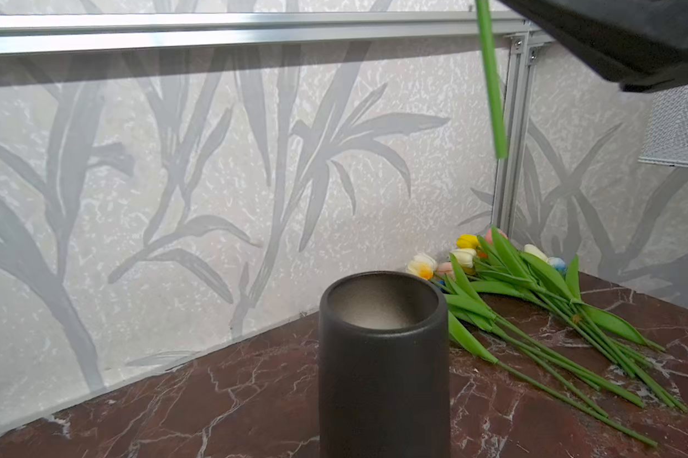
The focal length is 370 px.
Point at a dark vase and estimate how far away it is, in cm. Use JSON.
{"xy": [384, 409], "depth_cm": 20.0}
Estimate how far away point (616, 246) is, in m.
0.652
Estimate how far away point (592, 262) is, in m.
0.695
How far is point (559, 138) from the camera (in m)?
0.689
